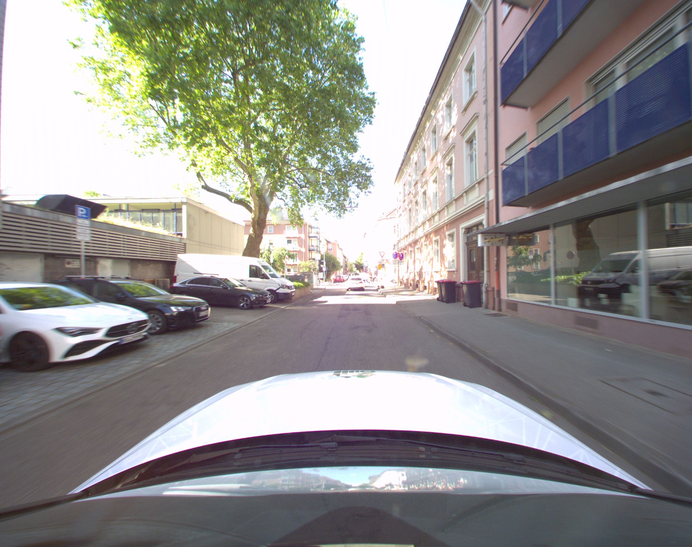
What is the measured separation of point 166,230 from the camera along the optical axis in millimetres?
20957

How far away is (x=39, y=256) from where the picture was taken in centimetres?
1102

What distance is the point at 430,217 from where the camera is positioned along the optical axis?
17108 mm

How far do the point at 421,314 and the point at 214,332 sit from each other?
6.66 metres

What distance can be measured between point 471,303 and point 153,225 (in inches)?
925

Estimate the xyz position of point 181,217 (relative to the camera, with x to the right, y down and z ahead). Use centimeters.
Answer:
(-1241, -395, 1896)

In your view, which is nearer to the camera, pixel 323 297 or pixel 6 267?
pixel 6 267

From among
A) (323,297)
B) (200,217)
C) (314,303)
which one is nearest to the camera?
(314,303)

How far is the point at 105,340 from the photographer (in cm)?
468

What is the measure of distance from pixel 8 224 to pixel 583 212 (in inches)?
705

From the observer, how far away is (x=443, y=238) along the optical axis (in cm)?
1485

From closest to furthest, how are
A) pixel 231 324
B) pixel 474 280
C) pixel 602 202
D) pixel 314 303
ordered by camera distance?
pixel 602 202, pixel 231 324, pixel 474 280, pixel 314 303

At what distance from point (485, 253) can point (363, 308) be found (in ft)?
18.5

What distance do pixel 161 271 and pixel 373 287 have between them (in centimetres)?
2113

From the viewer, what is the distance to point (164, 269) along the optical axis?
59.3ft

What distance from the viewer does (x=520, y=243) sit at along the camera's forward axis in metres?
8.52

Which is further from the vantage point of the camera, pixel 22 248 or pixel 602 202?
pixel 22 248

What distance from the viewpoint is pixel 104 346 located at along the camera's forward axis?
15.3ft

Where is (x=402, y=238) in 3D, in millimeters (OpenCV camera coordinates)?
(5475, -3538, 27615)

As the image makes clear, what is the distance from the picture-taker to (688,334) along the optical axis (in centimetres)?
394

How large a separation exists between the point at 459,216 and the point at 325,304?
8099 mm

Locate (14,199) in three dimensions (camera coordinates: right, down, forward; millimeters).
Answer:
(-13606, -2906, 10469)
